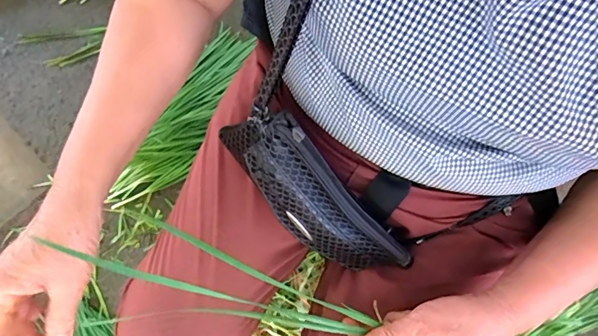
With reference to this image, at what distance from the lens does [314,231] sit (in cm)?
36.9

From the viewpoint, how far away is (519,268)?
34.3 centimetres

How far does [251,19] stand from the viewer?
45.3 centimetres

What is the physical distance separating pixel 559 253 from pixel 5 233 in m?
0.90

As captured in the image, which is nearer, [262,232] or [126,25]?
[126,25]

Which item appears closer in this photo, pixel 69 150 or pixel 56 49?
pixel 69 150

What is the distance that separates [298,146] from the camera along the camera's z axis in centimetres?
31.7

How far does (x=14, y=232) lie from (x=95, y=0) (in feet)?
1.73

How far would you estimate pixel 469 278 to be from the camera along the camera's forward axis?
38.5 centimetres

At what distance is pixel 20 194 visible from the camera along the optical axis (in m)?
0.83

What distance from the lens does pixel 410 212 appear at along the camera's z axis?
37.9 cm

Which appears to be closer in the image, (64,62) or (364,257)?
(364,257)

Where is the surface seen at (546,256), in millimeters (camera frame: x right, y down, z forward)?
(198, 71, 336)

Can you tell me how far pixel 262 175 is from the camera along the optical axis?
13.56 inches

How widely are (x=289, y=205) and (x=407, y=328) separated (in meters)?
0.14

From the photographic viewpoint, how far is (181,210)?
431mm

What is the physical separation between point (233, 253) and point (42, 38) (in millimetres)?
826

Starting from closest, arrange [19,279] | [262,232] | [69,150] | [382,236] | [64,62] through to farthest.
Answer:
[19,279]
[69,150]
[382,236]
[262,232]
[64,62]

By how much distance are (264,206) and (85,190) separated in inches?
6.46

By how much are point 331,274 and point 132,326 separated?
0.665 feet

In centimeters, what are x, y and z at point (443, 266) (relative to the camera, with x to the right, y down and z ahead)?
(13.3, 9.1, 38.8)

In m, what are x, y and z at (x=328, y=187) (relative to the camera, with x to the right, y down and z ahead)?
(0.024, 0.016, 0.339)

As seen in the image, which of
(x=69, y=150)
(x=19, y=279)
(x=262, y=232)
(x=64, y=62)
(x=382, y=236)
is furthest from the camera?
(x=64, y=62)
